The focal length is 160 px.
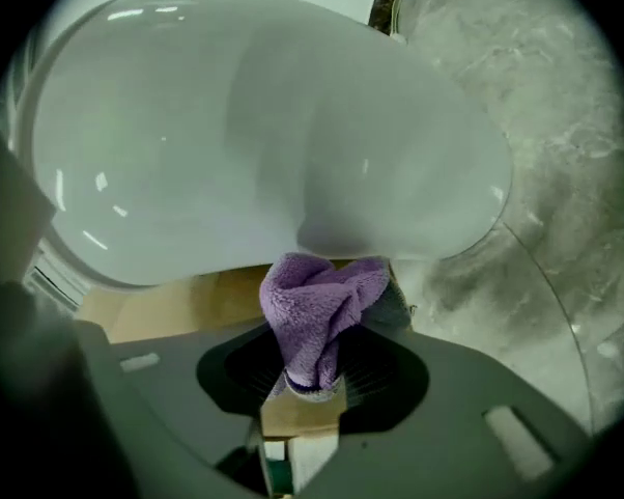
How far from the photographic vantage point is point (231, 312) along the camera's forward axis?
0.720 ft

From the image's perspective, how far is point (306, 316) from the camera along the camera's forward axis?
0.074m

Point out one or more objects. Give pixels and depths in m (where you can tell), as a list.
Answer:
- curved white bowl (264, 137)
- cloth (320, 313): 0.074 m

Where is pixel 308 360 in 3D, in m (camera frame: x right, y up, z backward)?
(-0.002, -0.062, -0.078)

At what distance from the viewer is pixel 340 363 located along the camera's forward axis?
84mm

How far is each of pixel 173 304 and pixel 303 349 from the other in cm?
25.9

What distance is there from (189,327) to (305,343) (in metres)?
0.223

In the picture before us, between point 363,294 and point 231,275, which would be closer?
point 363,294

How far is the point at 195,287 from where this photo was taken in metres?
0.232

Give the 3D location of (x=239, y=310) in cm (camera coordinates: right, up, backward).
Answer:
(-11.1, -9.5, -22.4)

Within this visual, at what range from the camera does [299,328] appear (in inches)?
2.98

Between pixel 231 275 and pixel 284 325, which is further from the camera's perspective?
pixel 231 275

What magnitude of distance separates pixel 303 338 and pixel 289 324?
11 mm

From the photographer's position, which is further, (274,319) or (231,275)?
(231,275)

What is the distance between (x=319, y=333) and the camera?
0.076 metres

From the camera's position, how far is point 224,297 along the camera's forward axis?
0.765 feet

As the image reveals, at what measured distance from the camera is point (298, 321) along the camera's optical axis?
0.246ft
